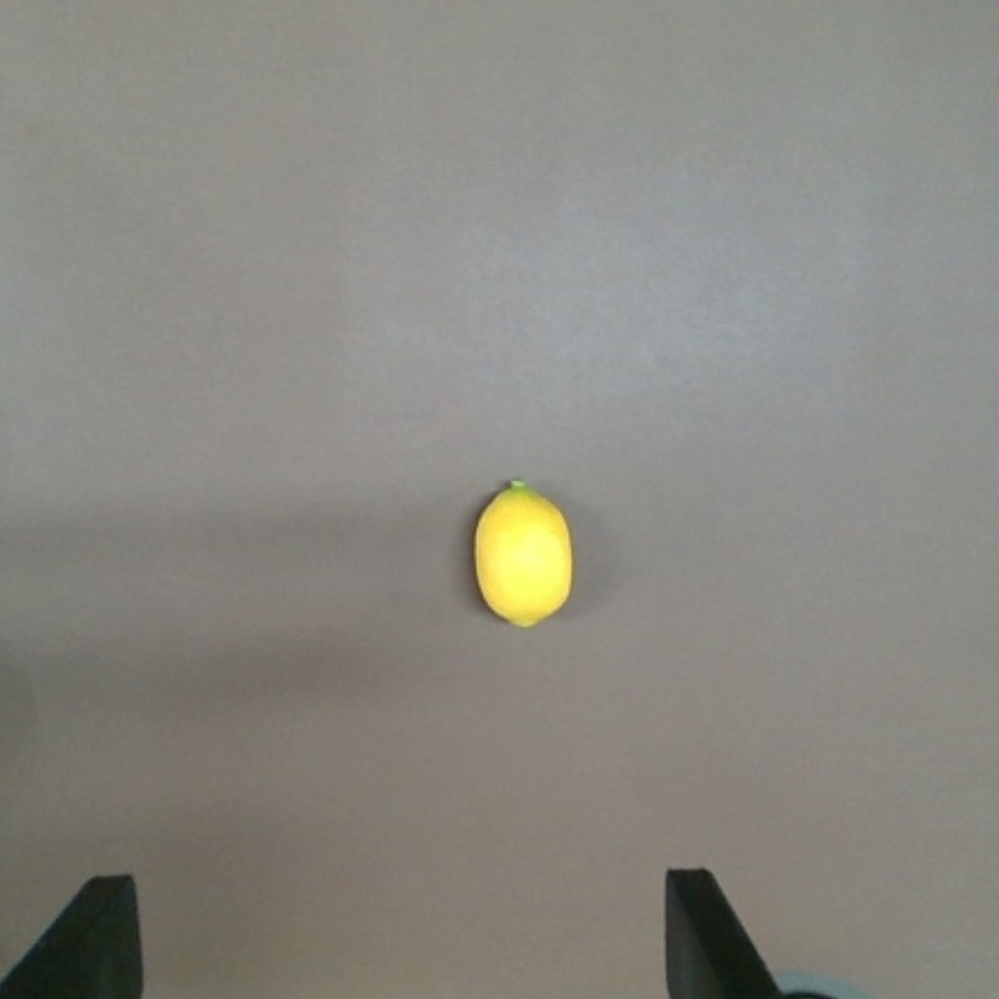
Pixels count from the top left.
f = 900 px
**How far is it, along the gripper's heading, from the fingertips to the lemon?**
approximately 38.7 centimeters

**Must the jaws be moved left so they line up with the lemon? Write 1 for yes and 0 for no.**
0

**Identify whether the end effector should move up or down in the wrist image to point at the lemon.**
up

